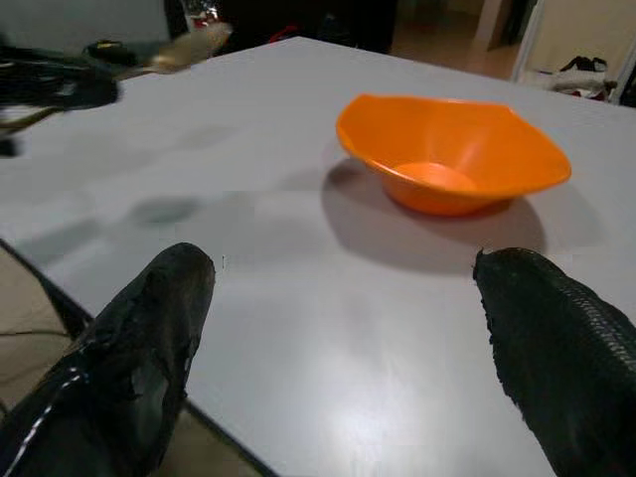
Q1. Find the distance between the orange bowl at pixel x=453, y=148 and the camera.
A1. 0.378 m

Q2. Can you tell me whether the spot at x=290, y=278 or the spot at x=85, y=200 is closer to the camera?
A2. the spot at x=290, y=278

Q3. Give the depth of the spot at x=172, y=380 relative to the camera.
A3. 0.072 m

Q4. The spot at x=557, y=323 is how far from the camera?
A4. 0.070 m

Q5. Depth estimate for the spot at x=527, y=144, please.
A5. 0.334 m

